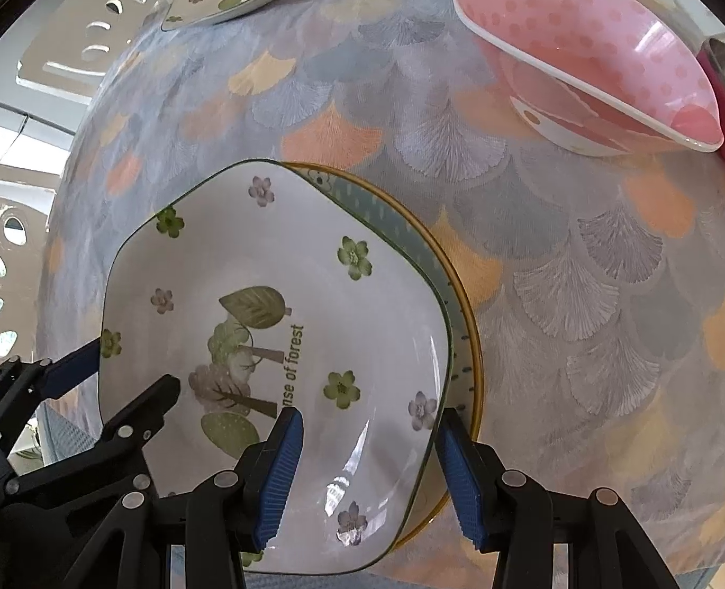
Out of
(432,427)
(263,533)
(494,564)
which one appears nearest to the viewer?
(263,533)

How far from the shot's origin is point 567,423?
12.0 centimetres

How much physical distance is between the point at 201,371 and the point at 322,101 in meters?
0.164

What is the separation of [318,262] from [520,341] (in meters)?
0.093

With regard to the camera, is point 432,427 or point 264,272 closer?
point 432,427

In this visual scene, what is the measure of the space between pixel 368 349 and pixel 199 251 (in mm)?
95

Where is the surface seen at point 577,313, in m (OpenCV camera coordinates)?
(0.098, 0.006, 0.125)

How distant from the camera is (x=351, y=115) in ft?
0.529

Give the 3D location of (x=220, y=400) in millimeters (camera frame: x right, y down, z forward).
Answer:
(-71, 51, 146)

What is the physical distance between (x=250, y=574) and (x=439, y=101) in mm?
315

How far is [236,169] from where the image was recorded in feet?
0.414

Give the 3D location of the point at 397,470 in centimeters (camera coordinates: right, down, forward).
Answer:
(1.2, 6.2, 10.4)

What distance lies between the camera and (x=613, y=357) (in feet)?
0.387

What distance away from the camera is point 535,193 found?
0.444ft

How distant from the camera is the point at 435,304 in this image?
10.4cm

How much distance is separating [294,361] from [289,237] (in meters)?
0.053

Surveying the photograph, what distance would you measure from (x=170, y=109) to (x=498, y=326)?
0.284 metres

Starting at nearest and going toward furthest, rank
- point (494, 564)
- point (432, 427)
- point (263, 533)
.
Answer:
point (263, 533) < point (432, 427) < point (494, 564)

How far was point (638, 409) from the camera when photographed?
11.0 cm

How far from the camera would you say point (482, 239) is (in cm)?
13.9

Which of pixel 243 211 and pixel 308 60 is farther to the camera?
pixel 308 60

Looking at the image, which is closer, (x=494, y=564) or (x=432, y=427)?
(x=432, y=427)

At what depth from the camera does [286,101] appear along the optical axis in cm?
17.4
